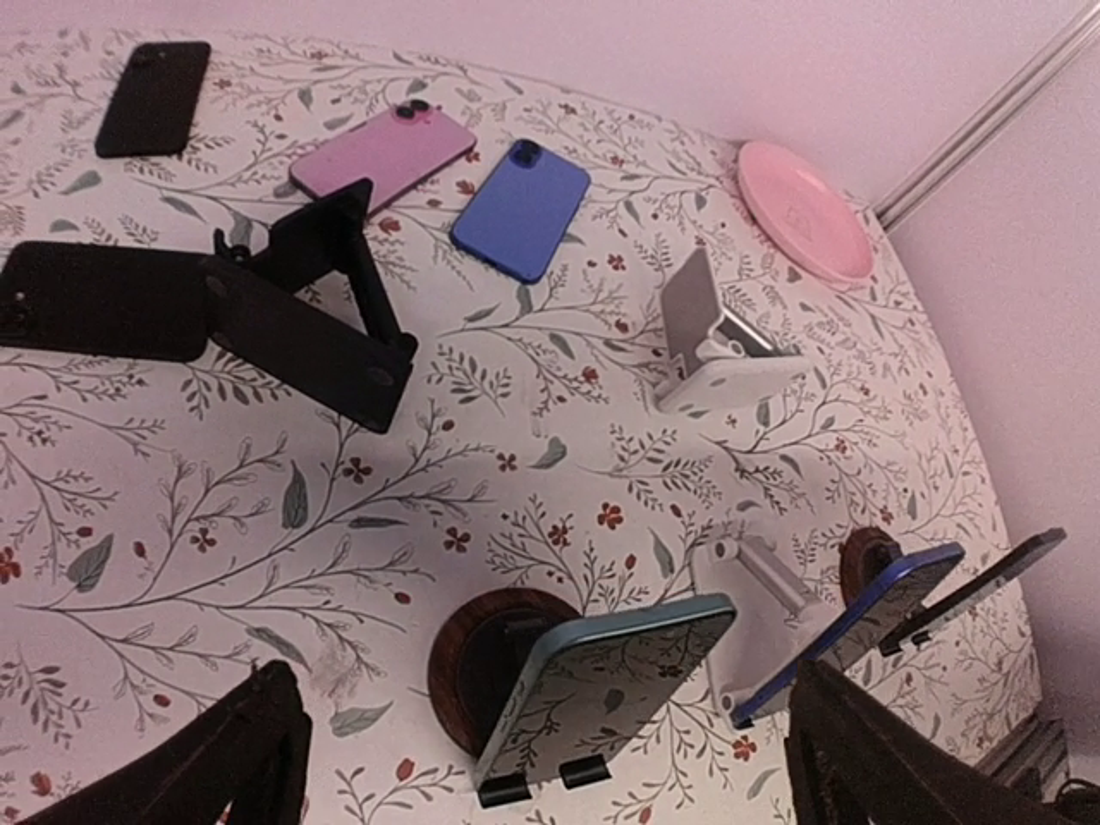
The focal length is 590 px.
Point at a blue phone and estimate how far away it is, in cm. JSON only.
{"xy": [513, 224], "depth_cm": 40.2}
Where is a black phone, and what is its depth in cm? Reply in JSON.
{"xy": [150, 110], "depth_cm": 32.4}
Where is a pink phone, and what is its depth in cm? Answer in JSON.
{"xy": [406, 141], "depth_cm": 39.9}
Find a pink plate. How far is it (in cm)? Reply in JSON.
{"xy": [803, 215], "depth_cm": 59.8}
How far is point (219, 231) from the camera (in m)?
0.241
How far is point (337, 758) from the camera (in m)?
0.222
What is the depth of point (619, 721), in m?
0.210
